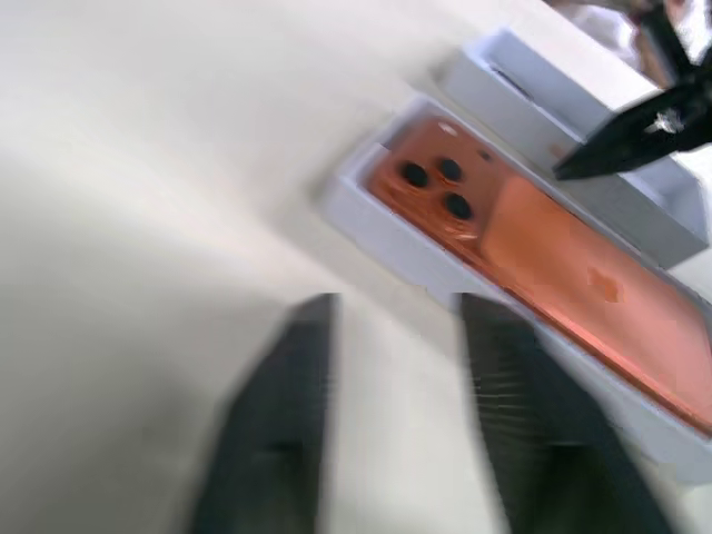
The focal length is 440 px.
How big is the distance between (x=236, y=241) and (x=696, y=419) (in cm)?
17.0

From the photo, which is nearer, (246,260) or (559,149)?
(246,260)

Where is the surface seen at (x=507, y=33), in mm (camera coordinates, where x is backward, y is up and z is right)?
(-313, 171, 109)

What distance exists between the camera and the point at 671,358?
167mm

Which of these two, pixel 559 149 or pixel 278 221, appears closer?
pixel 278 221

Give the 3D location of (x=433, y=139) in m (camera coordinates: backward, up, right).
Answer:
(-0.181, 0.054, 0.032)

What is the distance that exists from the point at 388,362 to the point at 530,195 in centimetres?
11.0

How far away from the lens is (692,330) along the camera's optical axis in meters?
0.187

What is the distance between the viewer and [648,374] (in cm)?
15.5

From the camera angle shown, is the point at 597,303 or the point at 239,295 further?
the point at 597,303

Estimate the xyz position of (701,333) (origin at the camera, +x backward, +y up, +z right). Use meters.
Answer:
(-0.190, -0.028, 0.152)

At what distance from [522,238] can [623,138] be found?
110 millimetres

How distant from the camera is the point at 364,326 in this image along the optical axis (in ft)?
0.457

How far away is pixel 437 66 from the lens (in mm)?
293

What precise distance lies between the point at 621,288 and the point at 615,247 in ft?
0.092

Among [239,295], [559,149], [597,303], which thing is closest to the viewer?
[239,295]

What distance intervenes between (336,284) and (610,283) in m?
0.119

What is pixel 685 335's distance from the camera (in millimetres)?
183

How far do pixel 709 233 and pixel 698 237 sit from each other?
0.011 meters

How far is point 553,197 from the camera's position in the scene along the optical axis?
204 millimetres

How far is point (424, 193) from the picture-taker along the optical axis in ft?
0.512

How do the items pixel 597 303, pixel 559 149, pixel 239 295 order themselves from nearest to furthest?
pixel 239 295 < pixel 597 303 < pixel 559 149

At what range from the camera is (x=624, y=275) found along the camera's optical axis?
0.627 ft
